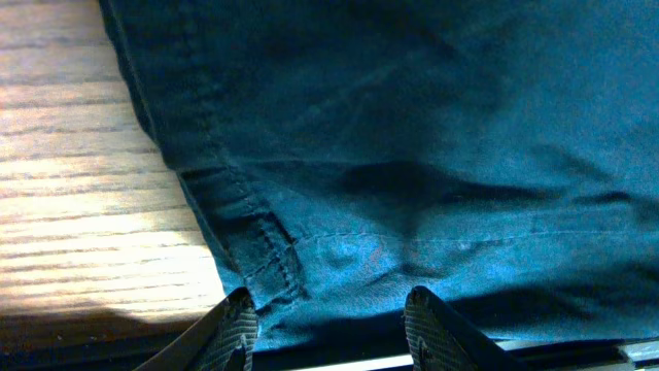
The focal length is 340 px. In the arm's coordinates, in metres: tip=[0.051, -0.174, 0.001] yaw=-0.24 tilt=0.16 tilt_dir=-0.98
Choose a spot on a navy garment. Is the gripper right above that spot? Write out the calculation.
Navy garment: at (408, 140)
Going straight down, the gripper lands at: (326, 285)
Offset right in the image ≈ 0.019 m
Offset up in the image ≈ 0.047 m
Image right, in the arm's axes = (cos(yaw), sin(yaw)) = (cos(-0.24), sin(-0.24)) = (0.971, -0.238)
Image up, in the arm's axes = (-sin(yaw), cos(yaw)) = (0.238, 0.971)
Move = offset right × image right + offset up × image up = 0.019 × (0.971, -0.238) + 0.047 × (0.238, 0.971) = (0.030, 0.041) m
Goal = tip + move = (0.051, -0.174) + (0.030, 0.041) = (0.081, -0.133) m
Length of the move = √(0.030² + 0.041²) = 0.051 m
Lined up (within 0.02 m)? 0.051 ≥ 0.02, so no
